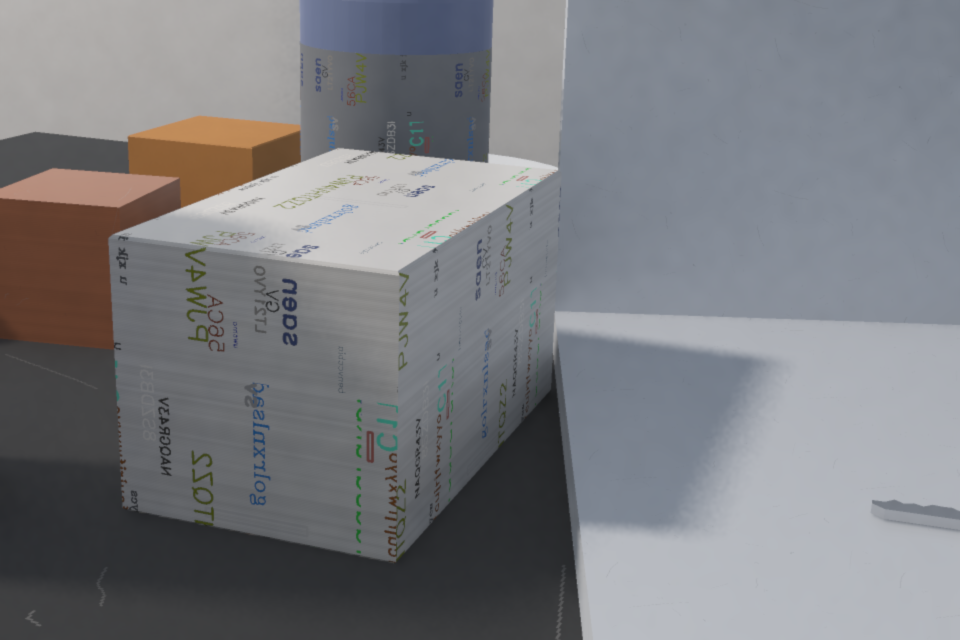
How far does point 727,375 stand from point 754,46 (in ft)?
0.363

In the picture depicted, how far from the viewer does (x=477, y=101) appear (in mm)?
471

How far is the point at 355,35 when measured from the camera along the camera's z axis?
45.0 cm

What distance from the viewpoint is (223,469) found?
333 mm

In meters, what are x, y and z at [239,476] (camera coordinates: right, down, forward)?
(-0.058, 0.038, 0.332)

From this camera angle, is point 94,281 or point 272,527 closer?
point 272,527

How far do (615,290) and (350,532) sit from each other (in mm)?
177

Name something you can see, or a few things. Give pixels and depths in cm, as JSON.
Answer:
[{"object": "box", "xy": [333, 345], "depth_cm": 31.3}]

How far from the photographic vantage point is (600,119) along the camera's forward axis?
0.455m

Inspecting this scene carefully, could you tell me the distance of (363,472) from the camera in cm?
32.0

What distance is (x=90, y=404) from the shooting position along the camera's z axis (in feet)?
1.364

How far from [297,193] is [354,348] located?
7.8 cm

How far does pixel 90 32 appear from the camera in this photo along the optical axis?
2.634 m

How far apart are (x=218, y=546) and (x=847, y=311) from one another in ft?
0.802

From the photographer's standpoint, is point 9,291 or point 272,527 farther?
point 9,291

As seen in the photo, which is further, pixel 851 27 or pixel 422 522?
pixel 851 27

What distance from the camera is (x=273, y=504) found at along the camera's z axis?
1.087 feet

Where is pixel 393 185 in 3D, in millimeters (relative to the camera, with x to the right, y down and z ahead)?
(-24, -38, 388)
